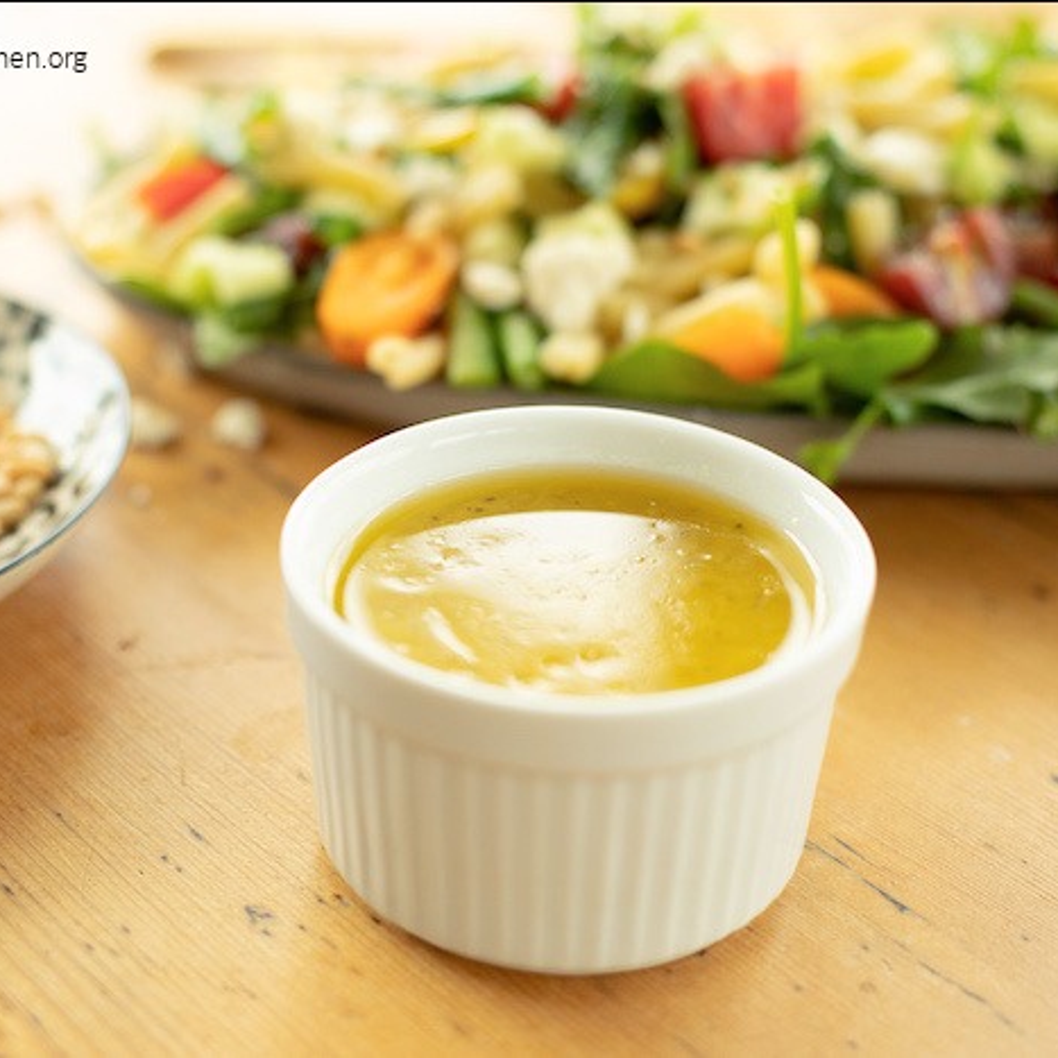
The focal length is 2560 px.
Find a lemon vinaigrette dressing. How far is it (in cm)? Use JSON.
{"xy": [576, 583], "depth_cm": 41.0}
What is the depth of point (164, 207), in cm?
58.1
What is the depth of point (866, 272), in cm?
55.0
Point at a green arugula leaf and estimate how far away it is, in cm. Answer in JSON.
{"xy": [703, 381], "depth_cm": 52.0}
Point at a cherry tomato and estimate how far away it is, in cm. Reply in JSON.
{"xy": [957, 270], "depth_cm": 53.8}
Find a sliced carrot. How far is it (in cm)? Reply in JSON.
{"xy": [384, 291], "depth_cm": 54.1}
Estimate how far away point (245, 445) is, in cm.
54.6
